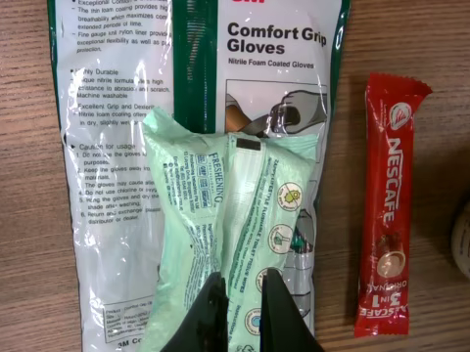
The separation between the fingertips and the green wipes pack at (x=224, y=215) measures 4.1 centimeters.
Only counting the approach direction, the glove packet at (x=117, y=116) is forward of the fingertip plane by 7.6 centimeters.
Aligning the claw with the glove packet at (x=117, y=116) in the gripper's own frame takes 5.9 centimeters left and 3.2 centimeters up.
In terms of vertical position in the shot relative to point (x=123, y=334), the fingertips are further up.
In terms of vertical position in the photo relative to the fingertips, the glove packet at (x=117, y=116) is further up.
